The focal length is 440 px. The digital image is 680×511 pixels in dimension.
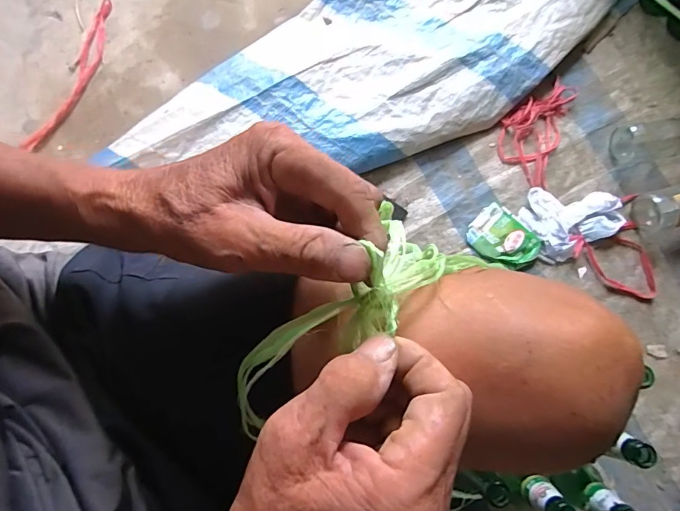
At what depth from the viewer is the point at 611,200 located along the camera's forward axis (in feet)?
2.608

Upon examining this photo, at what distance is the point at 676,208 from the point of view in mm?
776

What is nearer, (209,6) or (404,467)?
(404,467)

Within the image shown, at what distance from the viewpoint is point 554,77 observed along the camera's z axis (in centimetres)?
84.4

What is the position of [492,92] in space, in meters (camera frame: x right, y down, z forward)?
(0.279, -0.298, 0.795)

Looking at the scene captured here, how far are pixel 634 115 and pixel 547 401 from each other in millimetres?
862

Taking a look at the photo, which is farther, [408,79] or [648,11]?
[648,11]

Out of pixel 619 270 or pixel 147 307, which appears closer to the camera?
pixel 147 307

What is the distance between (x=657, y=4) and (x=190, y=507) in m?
1.165

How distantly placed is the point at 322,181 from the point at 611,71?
0.915 metres

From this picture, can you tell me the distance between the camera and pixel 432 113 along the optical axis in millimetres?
777

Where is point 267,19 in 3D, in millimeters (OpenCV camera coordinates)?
(-148, -479, 885)

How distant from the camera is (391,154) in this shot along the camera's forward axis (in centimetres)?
78.1

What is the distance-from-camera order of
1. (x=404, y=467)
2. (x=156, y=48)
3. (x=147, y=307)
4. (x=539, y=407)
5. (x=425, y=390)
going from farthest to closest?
(x=156, y=48) > (x=147, y=307) > (x=539, y=407) > (x=425, y=390) > (x=404, y=467)

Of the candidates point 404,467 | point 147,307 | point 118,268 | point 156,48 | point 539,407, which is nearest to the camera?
point 404,467

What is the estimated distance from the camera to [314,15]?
87.2 cm

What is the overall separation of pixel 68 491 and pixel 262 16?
0.890m

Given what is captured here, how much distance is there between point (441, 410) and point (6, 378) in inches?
10.48

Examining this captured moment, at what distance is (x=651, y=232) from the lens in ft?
2.612

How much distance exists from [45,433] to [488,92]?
0.804 m

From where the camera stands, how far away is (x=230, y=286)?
0.289 meters

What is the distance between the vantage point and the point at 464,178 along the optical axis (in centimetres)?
80.9

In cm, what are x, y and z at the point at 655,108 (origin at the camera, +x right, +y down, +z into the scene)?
(61.9, -28.9, 85.5)
